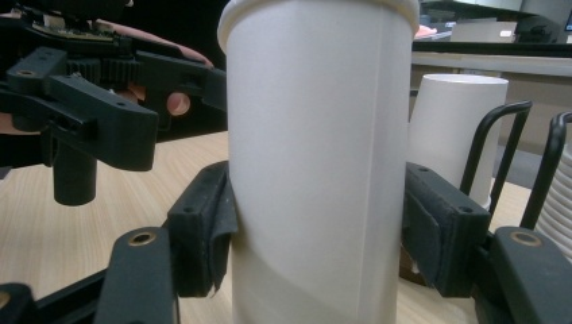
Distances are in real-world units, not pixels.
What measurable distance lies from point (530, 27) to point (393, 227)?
6.139 m

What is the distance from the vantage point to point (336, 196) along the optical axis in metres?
0.069

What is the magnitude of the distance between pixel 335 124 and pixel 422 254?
0.043 metres

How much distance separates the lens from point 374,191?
0.232 ft

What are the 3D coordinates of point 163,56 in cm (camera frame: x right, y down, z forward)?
(-7.5, -6.6, 18.0)

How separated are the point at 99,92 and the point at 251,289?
0.270 feet

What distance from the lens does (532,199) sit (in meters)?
0.156

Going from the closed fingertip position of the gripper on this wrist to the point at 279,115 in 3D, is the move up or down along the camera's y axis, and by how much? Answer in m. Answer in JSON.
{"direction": "up", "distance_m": 0.018}

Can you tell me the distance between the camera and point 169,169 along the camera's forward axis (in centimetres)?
40.4

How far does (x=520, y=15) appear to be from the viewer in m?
4.483

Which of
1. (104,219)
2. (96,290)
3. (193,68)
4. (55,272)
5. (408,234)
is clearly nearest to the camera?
(96,290)

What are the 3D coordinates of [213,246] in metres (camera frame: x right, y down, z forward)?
(-0.017, 0.020, 0.069)

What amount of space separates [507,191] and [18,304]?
437 mm

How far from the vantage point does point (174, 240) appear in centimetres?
6.5

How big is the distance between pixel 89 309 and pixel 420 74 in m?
1.875

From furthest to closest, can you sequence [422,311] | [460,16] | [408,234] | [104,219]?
[460,16], [104,219], [422,311], [408,234]

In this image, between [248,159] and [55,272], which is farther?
[55,272]

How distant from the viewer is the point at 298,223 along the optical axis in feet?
0.229

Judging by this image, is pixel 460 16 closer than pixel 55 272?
No

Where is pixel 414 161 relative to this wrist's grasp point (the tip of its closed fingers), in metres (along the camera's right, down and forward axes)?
(0.088, -0.007, 0.107)

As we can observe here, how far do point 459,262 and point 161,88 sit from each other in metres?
0.170

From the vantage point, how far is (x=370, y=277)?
0.072 meters

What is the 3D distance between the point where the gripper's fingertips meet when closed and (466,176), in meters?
0.129

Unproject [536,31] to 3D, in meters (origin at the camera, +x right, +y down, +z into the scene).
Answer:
(3.816, -1.985, 4.442)

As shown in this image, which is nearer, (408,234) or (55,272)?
(408,234)

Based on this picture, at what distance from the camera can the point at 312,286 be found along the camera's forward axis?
0.232ft

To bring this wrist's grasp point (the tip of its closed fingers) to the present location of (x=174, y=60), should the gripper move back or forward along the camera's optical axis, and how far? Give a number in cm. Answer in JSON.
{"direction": "forward", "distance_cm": 6.1}
